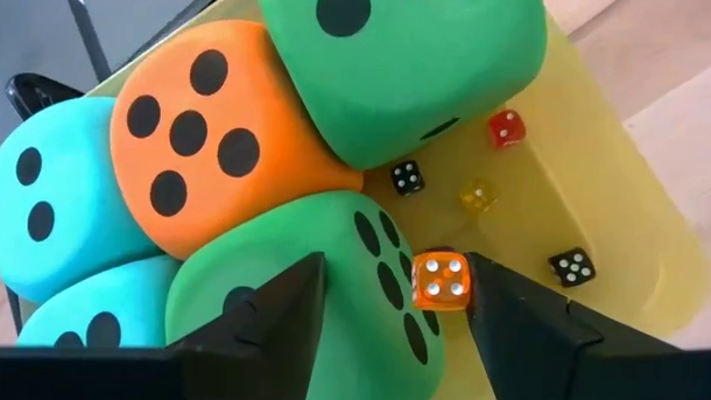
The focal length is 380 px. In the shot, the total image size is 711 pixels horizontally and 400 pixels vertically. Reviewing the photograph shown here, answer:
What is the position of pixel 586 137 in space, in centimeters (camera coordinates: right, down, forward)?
(10.5, -2.9, 16.9)

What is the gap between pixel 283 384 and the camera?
2.75 inches

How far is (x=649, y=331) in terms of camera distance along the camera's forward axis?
15.1cm

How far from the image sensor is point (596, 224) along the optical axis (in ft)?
0.535

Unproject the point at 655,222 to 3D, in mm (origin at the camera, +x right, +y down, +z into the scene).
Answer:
(127, 9, 156)

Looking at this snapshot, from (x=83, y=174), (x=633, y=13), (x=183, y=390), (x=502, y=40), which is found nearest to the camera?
(x=183, y=390)

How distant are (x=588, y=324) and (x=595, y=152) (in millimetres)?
131

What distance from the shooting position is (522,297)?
2.96 inches

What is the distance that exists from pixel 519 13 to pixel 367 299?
8.8cm

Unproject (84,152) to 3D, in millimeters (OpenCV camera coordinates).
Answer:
(-108, -19, 150)

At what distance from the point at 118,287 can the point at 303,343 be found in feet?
0.314

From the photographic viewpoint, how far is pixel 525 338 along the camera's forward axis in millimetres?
72

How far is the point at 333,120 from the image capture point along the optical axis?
4.62 inches

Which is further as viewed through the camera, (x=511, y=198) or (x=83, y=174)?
(x=511, y=198)

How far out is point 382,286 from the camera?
11.7 cm

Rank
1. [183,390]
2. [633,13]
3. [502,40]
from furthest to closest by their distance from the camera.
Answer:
[633,13]
[502,40]
[183,390]

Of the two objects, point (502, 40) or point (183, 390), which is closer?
point (183, 390)

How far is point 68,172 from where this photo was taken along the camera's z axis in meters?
0.151

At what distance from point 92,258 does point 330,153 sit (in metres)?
0.103

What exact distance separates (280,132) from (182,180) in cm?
4.0

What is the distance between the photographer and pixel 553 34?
0.594 feet

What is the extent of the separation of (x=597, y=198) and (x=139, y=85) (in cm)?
19.4
